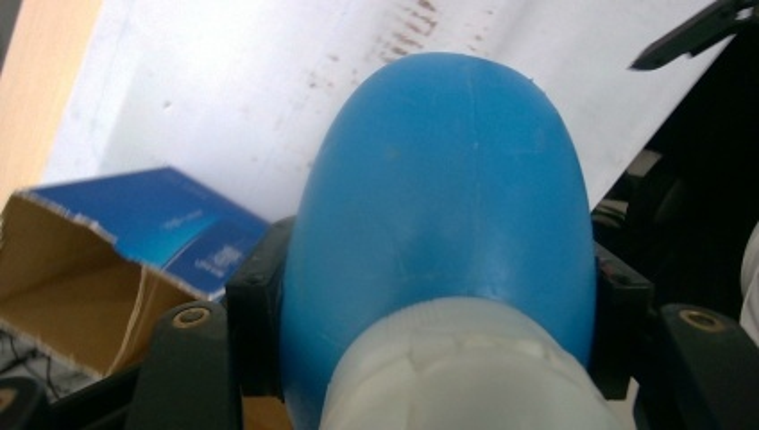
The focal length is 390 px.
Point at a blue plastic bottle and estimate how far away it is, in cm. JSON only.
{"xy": [444, 212], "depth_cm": 7.2}
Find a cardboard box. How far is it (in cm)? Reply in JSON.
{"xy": [124, 246], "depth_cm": 25.2}
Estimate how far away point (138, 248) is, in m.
0.258
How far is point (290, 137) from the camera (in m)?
0.384
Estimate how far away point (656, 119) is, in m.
0.353
